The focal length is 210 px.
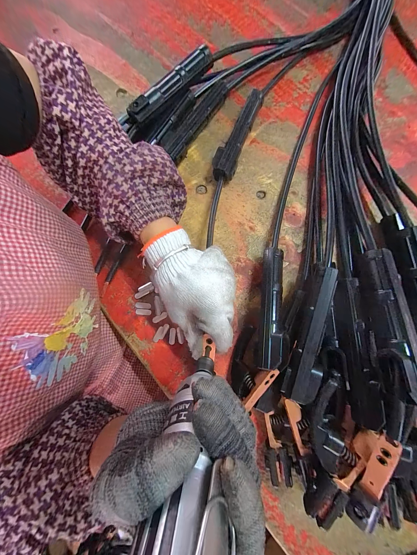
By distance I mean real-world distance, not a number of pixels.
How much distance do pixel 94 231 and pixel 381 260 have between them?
1.304ft

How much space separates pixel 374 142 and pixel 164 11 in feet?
1.59

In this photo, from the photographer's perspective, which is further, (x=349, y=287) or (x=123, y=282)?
(x=123, y=282)

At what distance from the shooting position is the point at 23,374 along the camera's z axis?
0.19 m

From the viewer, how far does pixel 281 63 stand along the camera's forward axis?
0.36 metres

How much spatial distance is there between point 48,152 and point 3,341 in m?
0.19

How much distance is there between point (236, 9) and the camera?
1.292 feet

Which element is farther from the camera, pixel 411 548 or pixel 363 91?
pixel 363 91

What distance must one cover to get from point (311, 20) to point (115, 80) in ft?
1.25

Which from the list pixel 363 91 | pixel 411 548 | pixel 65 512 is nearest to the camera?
pixel 65 512

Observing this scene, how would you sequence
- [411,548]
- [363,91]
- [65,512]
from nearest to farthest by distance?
[65,512] → [411,548] → [363,91]

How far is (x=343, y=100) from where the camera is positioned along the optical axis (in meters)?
0.34

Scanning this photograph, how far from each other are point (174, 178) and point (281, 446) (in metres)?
0.34

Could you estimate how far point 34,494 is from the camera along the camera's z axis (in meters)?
0.17

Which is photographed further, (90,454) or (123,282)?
(123,282)

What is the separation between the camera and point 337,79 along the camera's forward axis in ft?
1.17

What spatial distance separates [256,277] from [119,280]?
20.4 cm

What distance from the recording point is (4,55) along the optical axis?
0.17 metres

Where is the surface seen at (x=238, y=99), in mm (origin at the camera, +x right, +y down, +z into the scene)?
(53, -317, 369)

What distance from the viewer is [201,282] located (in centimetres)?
20.3

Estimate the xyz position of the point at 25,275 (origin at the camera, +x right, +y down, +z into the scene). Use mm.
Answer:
(-155, -1, 175)

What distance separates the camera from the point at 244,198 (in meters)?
0.33

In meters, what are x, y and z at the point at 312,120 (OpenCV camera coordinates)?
(0.175, -0.263, 0.348)
